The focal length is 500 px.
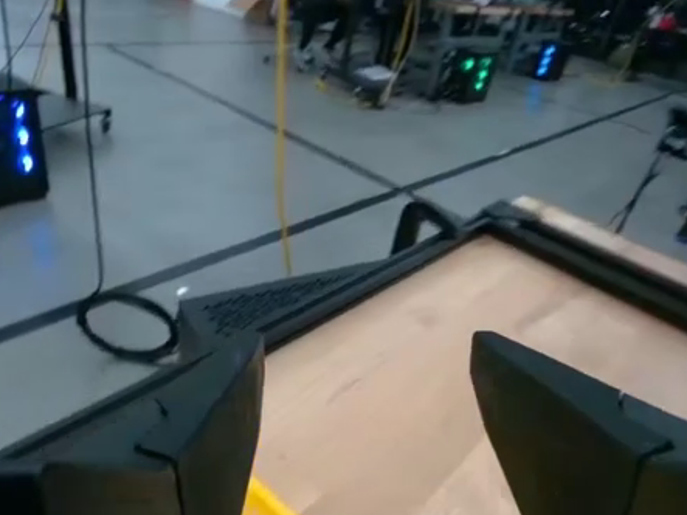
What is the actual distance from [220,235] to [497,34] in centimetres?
404.5

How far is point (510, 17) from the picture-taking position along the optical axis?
504.4 cm

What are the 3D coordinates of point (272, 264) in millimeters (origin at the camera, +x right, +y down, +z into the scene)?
(-283, 28, 1978)

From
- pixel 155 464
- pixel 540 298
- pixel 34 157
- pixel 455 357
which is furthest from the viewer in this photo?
pixel 34 157

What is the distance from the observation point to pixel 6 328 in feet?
4.823

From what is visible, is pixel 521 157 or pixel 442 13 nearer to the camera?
pixel 521 157

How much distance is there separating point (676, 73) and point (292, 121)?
452.4 cm

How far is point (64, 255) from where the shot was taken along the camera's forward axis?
1819 mm

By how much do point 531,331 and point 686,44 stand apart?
20.889ft

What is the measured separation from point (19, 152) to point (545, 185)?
2866 mm

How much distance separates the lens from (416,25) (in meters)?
4.259

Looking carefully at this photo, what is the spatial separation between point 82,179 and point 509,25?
4639mm

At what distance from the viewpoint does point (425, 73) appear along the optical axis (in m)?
4.494

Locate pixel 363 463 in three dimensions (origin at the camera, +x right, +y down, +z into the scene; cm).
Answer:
(1.3, 13.5, 32.9)

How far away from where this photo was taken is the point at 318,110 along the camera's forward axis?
148.65 inches

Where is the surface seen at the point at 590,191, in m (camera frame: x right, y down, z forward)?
(1.546, -0.414, 3.226)

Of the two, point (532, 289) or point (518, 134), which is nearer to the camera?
point (532, 289)

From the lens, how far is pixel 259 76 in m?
4.321

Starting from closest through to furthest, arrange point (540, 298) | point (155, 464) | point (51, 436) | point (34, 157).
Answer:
point (155, 464) < point (51, 436) < point (540, 298) < point (34, 157)

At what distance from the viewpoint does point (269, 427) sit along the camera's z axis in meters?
0.339

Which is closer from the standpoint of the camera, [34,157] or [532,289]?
[532,289]

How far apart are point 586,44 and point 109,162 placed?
5.277m

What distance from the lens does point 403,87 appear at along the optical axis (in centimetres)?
455.2
